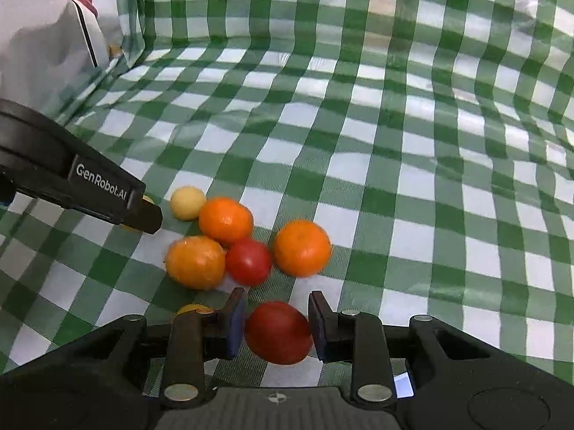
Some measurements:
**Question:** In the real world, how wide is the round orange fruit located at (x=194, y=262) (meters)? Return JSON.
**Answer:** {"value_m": 0.040}

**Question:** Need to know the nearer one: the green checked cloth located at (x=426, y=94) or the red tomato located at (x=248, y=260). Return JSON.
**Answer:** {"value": "red tomato"}

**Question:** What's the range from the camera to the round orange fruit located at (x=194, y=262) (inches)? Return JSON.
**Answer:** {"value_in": 8.0}

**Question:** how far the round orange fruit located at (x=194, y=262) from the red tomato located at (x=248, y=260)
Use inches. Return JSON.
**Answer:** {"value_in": 1.4}

